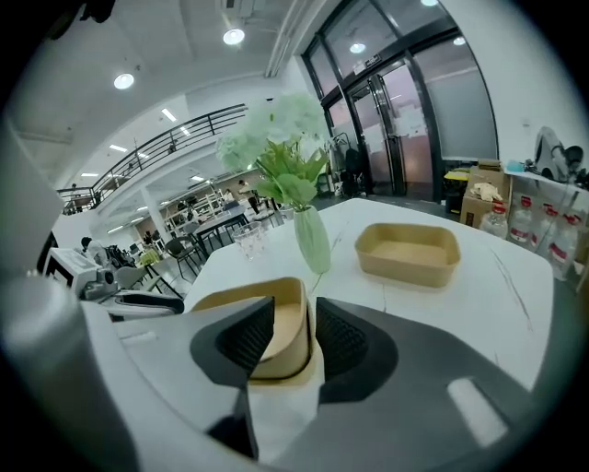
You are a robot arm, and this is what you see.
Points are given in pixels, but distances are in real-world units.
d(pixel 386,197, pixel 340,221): 295.1 centimeters.
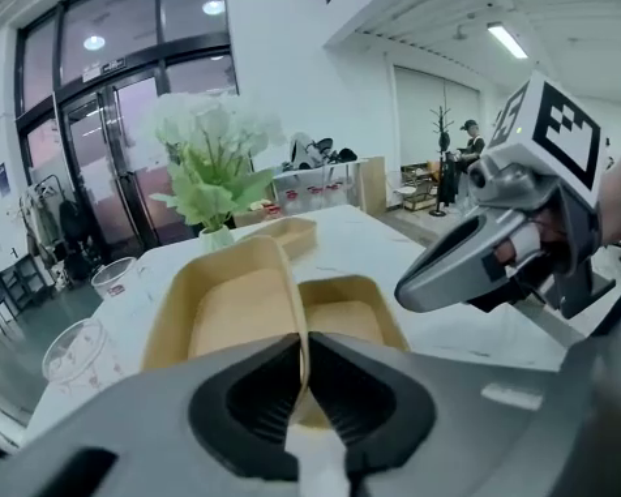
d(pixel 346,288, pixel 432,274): 14.4 centimeters.
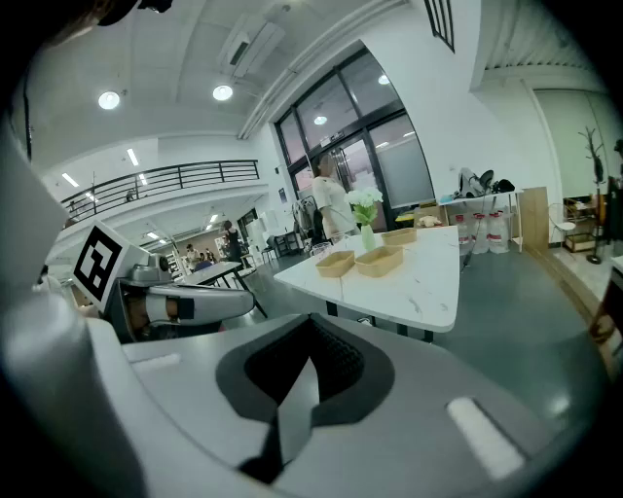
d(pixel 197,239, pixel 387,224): 600.9 centimeters.
